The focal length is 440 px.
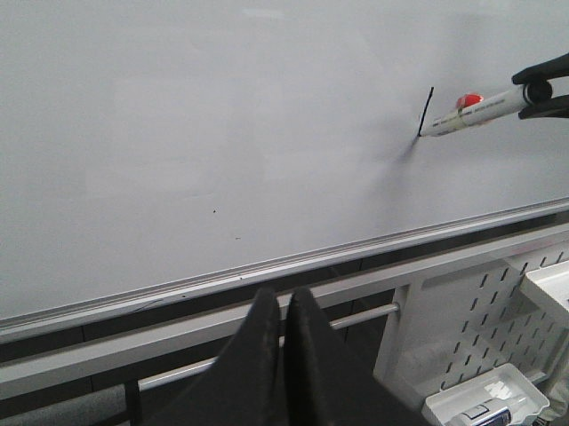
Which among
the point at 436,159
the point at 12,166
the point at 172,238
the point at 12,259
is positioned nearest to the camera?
the point at 12,166

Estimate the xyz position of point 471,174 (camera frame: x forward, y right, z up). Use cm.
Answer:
(45.2, 19.1, 2.1)

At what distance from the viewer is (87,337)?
13.72 inches

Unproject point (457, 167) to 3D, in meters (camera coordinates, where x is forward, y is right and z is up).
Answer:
(0.436, 0.171, 0.028)

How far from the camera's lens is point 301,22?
0.961ft

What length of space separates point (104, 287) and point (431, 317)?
0.411m

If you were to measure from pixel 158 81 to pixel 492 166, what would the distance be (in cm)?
35.3

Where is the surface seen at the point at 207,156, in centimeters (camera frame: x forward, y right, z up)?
(30.9, -5.5, 2.7)

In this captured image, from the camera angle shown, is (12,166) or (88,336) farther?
(88,336)

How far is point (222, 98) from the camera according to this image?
29.4cm

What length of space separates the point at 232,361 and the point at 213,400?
0.039ft

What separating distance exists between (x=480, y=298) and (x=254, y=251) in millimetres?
384

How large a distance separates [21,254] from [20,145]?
0.075m

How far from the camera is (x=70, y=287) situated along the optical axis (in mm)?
312

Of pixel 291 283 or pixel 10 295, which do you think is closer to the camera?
pixel 10 295

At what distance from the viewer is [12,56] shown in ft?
0.763

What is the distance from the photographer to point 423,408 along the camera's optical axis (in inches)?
26.88

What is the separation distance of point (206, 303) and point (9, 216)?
17.2 cm

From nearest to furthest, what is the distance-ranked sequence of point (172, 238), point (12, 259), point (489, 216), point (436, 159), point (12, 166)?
point (12, 166)
point (12, 259)
point (172, 238)
point (436, 159)
point (489, 216)

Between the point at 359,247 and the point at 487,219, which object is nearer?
the point at 359,247

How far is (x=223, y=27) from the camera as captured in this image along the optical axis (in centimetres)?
27.2

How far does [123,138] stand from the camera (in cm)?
27.7

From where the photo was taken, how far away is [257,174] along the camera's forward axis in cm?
33.5
